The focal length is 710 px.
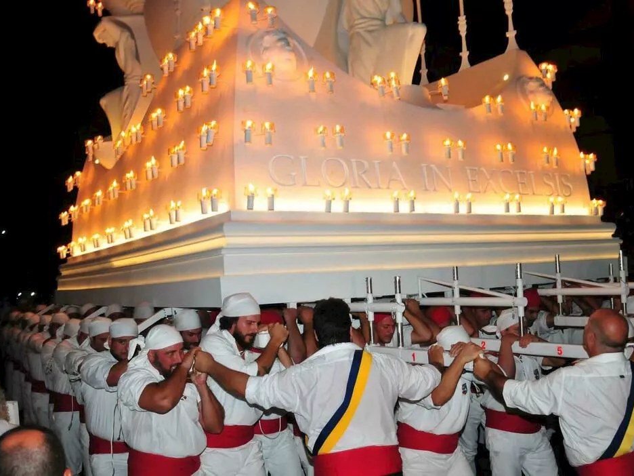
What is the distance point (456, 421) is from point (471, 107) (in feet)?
16.8

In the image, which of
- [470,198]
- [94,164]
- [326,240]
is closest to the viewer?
[326,240]

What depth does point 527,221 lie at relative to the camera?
8.08 m

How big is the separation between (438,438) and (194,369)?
6.15 feet

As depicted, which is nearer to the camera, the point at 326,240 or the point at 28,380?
the point at 326,240

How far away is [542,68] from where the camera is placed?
9.41 m

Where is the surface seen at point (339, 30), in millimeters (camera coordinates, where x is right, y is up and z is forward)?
(295, 2675, 9164)

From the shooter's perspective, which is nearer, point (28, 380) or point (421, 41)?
point (421, 41)

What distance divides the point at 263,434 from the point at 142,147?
4.10m

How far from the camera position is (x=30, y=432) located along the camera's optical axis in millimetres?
2670

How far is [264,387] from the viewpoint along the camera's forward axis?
4401mm

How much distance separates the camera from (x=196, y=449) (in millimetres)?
4939

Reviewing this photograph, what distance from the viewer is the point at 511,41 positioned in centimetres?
930

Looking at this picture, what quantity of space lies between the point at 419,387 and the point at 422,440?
86 centimetres

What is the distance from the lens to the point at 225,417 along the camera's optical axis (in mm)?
5365

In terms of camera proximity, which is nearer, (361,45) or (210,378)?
(210,378)

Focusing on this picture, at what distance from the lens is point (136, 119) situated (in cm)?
981

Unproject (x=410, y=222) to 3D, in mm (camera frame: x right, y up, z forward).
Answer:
(932, 151, 7001)

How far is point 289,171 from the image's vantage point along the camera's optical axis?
6.67 metres

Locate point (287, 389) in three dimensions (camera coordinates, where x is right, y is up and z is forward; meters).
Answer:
(-0.18, -0.92, 4.34)

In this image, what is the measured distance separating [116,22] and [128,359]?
6426mm

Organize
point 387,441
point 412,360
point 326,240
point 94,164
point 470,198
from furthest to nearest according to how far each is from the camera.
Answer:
point 94,164 > point 470,198 > point 326,240 > point 412,360 > point 387,441

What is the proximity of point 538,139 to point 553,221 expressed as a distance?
116 cm
